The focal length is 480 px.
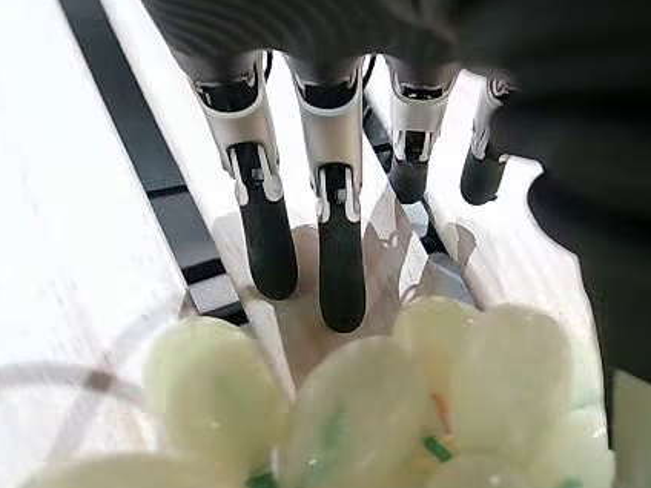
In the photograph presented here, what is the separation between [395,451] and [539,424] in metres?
0.034

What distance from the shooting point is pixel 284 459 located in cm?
8.3

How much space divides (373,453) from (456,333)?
3.5 cm

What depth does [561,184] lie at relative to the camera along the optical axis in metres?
0.060

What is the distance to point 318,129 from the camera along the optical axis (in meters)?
0.118

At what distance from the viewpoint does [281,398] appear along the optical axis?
0.307 feet

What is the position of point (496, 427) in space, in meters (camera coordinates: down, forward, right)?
(0.037, 0.090, 0.035)

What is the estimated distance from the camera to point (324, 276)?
15.2cm

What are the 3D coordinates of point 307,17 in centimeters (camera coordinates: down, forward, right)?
(-3.4, 8.0, -0.2)

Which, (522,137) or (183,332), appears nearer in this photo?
(522,137)

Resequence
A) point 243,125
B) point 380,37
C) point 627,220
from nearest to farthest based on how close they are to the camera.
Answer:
1. point 627,220
2. point 380,37
3. point 243,125

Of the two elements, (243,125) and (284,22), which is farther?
(243,125)

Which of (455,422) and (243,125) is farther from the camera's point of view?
(243,125)

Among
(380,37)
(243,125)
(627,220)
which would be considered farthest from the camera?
(243,125)

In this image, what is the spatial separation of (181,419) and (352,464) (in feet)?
0.113

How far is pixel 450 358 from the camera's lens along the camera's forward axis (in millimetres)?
98

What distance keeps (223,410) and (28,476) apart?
0.038 metres

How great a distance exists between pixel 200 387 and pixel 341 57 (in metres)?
0.067

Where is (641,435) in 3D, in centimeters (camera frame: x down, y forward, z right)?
(2.4, 5.6, 4.1)

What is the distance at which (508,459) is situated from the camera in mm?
88

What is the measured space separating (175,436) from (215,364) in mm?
16

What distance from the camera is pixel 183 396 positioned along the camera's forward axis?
0.094 meters

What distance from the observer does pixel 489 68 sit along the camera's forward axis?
6.5 centimetres
